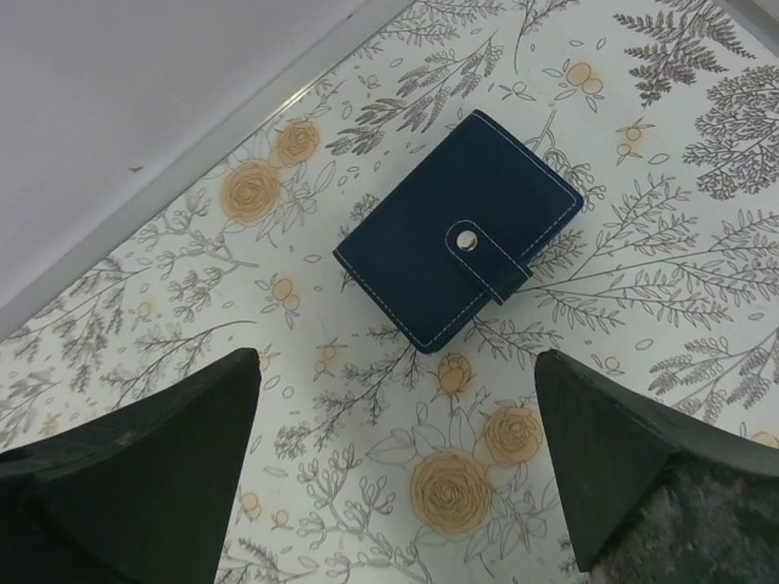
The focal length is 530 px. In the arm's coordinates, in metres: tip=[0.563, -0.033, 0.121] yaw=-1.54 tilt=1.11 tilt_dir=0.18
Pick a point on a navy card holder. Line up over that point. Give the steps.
Navy card holder: at (435, 254)
Spot straight below the gripper: (466, 383)
Error right in the image ≈ -0.010 m
Error up in the image ≈ 0.060 m
Image right, in the arm's axes = (cos(yaw), sin(yaw)) = (cos(-1.54), sin(-1.54)) = (0.031, -1.000)
Image up, in the arm's axes = (-sin(yaw), cos(yaw)) = (1.000, 0.031)
Move = error right × image right + error up × image up = -0.010 × (0.031, -1.000) + 0.060 × (1.000, 0.031) = (0.060, 0.012) m
Target = tip + move = (0.563, -0.033) + (0.060, 0.012) = (0.623, -0.021) m
Length of the move = √(0.060² + 0.012²) = 0.061 m
Already lined up (within 0.02 m)? 0.061 ≥ 0.02, so no
